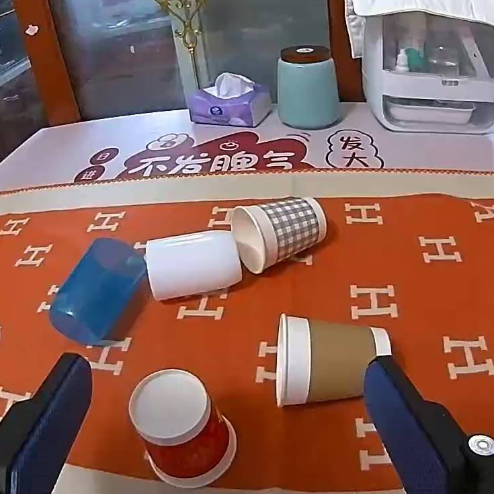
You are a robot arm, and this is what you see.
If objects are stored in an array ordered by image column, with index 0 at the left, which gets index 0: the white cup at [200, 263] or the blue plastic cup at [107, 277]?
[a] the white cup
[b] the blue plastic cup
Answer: [b] the blue plastic cup
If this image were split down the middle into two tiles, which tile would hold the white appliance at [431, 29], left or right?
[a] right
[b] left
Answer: [a] right
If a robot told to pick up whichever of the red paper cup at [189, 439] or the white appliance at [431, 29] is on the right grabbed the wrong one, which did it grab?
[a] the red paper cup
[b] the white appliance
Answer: [a] the red paper cup
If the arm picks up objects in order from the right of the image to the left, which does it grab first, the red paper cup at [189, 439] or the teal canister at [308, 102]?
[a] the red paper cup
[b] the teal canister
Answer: [b] the teal canister
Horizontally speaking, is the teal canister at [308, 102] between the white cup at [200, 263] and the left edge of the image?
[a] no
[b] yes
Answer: [a] no
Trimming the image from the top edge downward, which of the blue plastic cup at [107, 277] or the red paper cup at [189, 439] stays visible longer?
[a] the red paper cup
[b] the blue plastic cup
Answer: [a] the red paper cup
